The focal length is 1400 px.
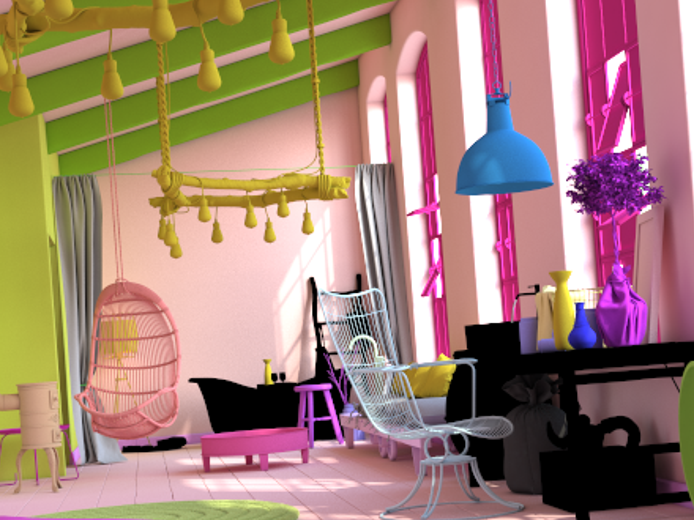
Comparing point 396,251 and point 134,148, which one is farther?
point 134,148

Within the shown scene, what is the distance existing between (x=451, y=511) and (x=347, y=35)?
23.7 feet

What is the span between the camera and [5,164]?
12028mm

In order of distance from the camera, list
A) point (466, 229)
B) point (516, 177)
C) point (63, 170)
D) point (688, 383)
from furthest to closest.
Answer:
1. point (63, 170)
2. point (466, 229)
3. point (516, 177)
4. point (688, 383)

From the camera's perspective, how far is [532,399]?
7.96 metres

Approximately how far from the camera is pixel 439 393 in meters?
10.5

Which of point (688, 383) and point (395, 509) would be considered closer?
point (688, 383)

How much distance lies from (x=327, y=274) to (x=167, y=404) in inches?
168

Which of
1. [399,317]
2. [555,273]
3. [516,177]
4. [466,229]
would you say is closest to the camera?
[555,273]

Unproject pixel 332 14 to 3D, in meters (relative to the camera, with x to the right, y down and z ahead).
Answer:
(-0.12, -1.99, 11.56)

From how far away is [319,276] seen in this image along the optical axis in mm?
15637

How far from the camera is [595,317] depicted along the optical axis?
22.4 ft

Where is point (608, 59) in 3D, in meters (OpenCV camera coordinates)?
(1.52, -1.17, 8.29)

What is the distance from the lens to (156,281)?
15.4 meters

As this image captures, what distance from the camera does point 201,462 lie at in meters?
12.4

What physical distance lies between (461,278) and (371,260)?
2586 millimetres

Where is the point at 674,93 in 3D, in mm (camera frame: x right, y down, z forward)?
(1564, -791, 6773)

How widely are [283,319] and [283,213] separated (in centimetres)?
470

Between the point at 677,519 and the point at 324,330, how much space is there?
9.37m

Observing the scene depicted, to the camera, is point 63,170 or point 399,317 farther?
point 63,170

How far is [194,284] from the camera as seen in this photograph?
50.6 feet

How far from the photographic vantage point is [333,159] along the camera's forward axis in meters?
15.8

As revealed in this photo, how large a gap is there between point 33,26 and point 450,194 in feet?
19.0
